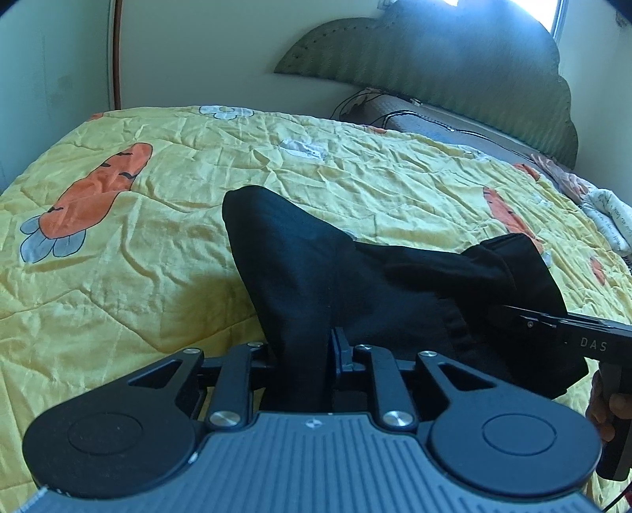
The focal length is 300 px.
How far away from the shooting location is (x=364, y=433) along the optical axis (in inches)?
2.24

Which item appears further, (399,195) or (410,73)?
(410,73)

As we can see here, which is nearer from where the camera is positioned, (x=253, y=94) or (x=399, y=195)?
(x=399, y=195)

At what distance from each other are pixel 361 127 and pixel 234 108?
0.26m

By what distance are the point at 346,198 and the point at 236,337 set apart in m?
0.21

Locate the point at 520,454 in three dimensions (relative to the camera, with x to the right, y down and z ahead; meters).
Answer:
(0.045, 0.041, 0.041)

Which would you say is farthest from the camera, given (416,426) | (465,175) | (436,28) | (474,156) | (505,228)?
(436,28)

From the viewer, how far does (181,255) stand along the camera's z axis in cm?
22.1

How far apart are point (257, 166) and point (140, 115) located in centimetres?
29.8

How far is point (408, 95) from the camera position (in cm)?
113.8

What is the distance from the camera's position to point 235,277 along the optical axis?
0.717 ft

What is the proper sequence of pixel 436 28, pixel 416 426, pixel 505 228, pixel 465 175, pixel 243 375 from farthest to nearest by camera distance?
pixel 436 28 → pixel 465 175 → pixel 505 228 → pixel 243 375 → pixel 416 426

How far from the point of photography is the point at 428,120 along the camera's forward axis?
2.874 ft

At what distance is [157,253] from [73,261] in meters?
0.08

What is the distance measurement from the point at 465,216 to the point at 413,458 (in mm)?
389

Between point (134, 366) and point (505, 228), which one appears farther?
point (505, 228)

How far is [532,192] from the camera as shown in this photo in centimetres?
54.7

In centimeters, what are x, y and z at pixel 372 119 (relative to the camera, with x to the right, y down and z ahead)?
(21.9, -52.0, 95.8)

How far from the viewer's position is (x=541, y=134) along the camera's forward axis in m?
1.28

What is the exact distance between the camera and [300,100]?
1145mm

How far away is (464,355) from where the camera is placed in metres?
0.19

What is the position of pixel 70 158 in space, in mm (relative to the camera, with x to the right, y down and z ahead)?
(-341, -149, 289)

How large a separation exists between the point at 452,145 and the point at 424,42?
31.15 inches
